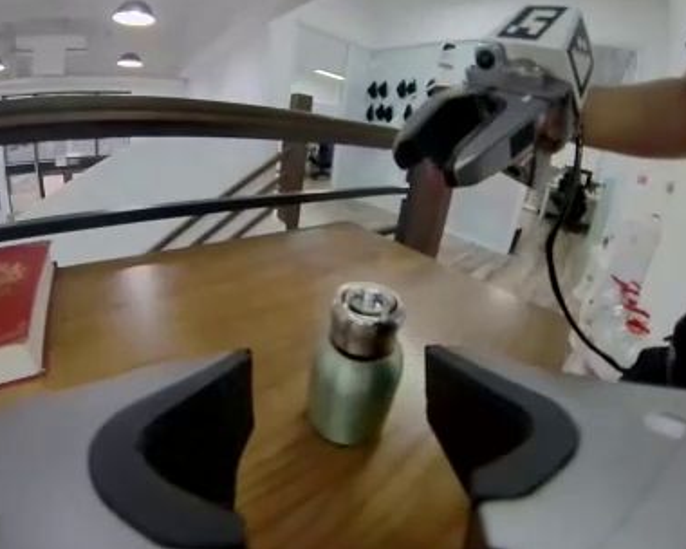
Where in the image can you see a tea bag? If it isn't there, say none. none
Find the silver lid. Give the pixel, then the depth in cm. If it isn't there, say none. (x=367, y=311), 17.7 centimeters
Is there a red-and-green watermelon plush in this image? no
